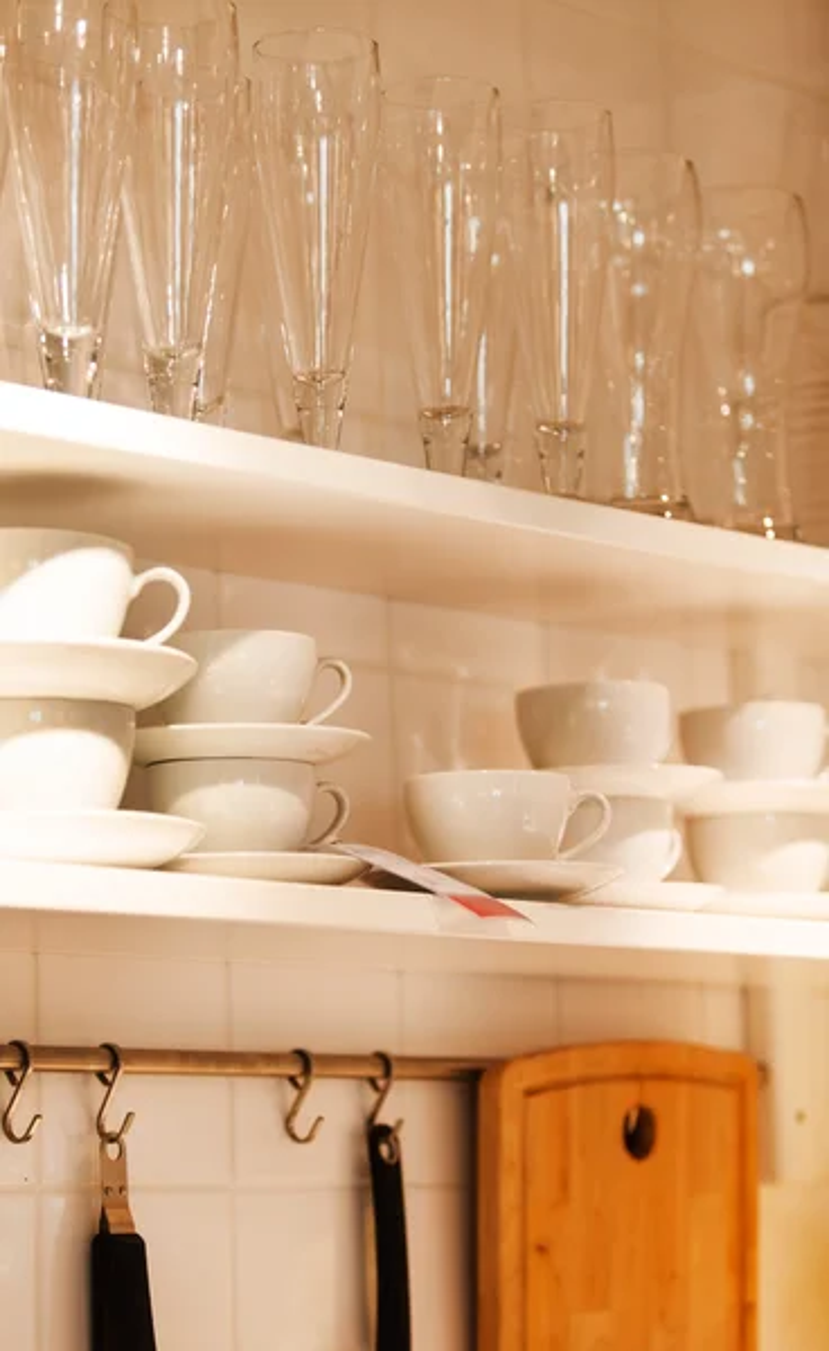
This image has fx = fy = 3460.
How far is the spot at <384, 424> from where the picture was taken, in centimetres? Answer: Roughly 262.1 centimetres.
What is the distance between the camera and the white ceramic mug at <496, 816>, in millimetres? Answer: Somewhere near 2299 millimetres.
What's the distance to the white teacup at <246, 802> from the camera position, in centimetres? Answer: That's 218.0 centimetres.
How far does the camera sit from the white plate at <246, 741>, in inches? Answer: 85.8 inches from the camera.
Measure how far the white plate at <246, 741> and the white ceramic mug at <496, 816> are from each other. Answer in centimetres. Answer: Estimated: 20.6 centimetres.
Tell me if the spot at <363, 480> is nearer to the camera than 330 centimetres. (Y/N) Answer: Y
